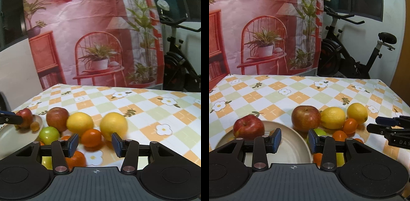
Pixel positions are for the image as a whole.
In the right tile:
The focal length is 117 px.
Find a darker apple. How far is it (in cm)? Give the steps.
Position in the image: (306, 118)
Edges: (291, 119), (320, 119)
Apparent size = 320 - 291 = 29 px
Real size ≈ 6.4 cm
Depth = focal length * real size / apparent size = 117 * 6.4 / 29 = 25.8 cm
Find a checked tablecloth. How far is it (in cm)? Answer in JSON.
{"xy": [281, 95], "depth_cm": 39.9}
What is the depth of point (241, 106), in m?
0.344
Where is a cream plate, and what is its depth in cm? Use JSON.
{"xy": [296, 155], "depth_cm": 21.8}
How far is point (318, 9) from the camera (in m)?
0.929
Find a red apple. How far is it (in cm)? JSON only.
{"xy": [248, 127], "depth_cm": 20.6}
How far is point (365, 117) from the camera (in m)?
0.258
